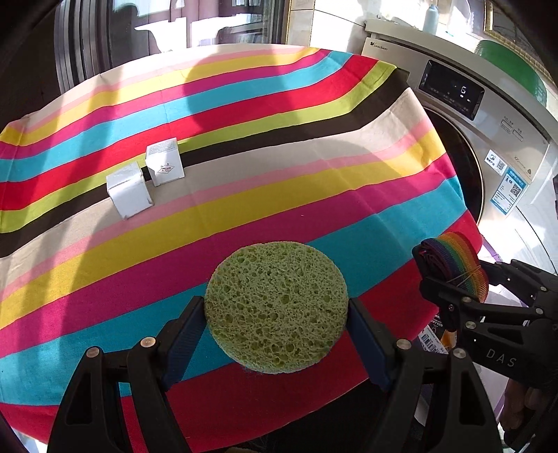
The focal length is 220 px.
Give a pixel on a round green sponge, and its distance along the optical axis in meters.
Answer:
(276, 307), 0.103 meters

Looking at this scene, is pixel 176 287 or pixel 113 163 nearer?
pixel 176 287

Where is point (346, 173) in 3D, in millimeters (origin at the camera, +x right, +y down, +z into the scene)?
(93, -88, 261)

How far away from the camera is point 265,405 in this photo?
107 mm

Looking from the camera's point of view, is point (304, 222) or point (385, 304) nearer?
point (385, 304)

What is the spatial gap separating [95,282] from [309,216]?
0.216 meters

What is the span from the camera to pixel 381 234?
19.8 centimetres

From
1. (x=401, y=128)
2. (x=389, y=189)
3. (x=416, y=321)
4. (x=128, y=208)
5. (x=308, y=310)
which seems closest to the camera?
(x=308, y=310)

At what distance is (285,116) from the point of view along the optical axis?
1.101ft

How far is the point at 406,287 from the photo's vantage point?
163mm

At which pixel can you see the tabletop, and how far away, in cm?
(314, 146), 29.9 cm

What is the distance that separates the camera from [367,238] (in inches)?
7.63

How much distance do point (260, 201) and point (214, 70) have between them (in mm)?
370

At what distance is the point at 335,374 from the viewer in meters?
0.122

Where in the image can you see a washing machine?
(488, 115)

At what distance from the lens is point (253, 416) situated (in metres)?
0.102

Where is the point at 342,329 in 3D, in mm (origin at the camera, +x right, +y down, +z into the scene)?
(34, 44, 97)

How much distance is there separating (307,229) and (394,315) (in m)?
0.109

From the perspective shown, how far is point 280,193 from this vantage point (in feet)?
0.737

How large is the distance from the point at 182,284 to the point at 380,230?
0.191 metres
